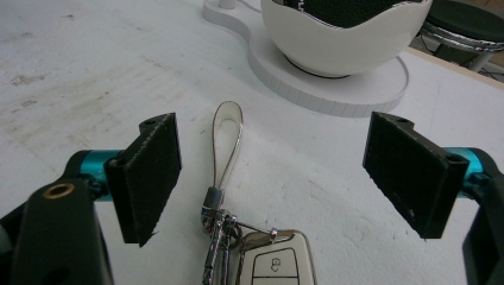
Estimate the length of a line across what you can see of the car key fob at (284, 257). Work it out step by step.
Actual size ~ 3.2 cm
Opposite edges: (240, 257), (310, 257)
Apparent size = 310 - 240 = 70 px
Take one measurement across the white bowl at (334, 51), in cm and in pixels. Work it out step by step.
Actual size ~ 10.8 cm
Opposite edges: (272, 38), (413, 38)
Apparent size = 413 - 272 = 141 px
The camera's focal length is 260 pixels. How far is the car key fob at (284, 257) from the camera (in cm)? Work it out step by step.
Depth = focal length * actual size / apparent size = 260 * 3.2 / 70 = 11.9 cm
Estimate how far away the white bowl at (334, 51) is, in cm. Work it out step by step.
Depth = focal length * actual size / apparent size = 260 * 10.8 / 141 = 19.9 cm
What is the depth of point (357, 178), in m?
0.176
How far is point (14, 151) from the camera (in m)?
0.155
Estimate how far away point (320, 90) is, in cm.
21.8
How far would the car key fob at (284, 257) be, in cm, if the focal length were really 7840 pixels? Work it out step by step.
Depth = focal length * actual size / apparent size = 7840 * 3.2 / 70 = 358.4 cm
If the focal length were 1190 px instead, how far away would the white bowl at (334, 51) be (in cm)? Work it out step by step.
Depth = focal length * actual size / apparent size = 1190 * 10.8 / 141 = 91.1 cm
